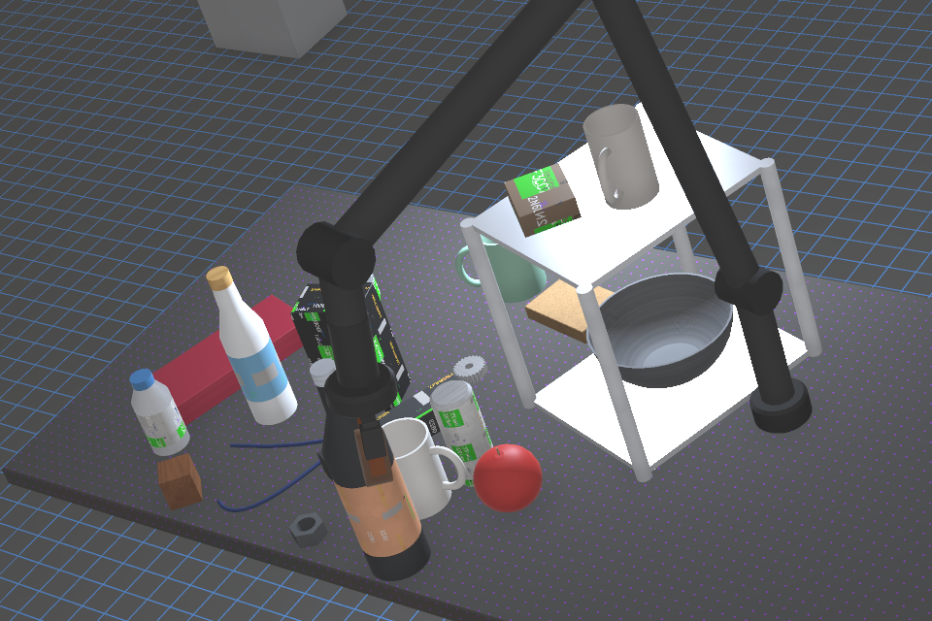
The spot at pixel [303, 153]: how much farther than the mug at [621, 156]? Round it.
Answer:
8 feet
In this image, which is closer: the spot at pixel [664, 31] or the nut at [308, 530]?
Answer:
the nut at [308, 530]
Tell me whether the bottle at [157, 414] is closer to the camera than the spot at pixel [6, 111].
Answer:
yep
